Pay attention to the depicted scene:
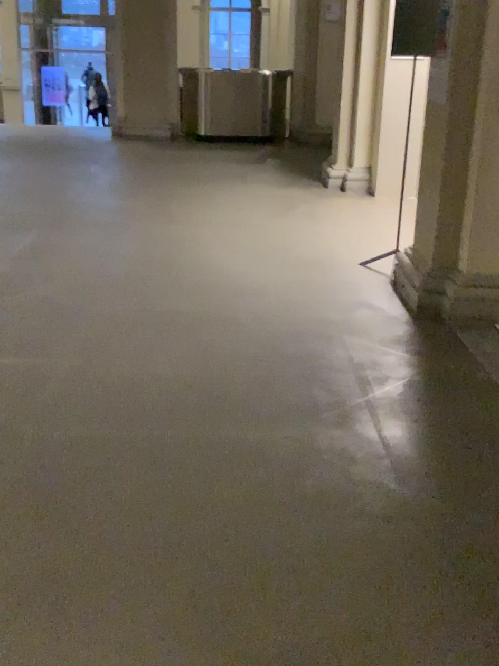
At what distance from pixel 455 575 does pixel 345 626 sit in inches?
16.9

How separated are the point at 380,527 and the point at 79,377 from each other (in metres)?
1.70

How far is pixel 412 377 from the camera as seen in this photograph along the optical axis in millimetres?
4003

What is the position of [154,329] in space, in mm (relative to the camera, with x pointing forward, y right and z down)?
(4510, -504, -19)

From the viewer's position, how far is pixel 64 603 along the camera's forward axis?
2.40 metres

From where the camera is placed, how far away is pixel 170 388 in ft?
12.5

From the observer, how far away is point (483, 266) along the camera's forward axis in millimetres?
4792

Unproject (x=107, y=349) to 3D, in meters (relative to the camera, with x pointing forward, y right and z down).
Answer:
(4.23, -0.71, 0.08)

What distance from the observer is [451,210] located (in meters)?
4.82

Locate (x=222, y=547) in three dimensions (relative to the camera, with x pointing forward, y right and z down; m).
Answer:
(2.68, -0.09, 0.67)

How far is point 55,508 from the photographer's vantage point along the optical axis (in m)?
2.85

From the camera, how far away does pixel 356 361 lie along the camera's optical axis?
418cm

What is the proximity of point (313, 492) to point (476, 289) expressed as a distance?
2282 mm

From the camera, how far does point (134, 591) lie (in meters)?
2.46

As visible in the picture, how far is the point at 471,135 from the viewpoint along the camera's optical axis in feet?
15.1
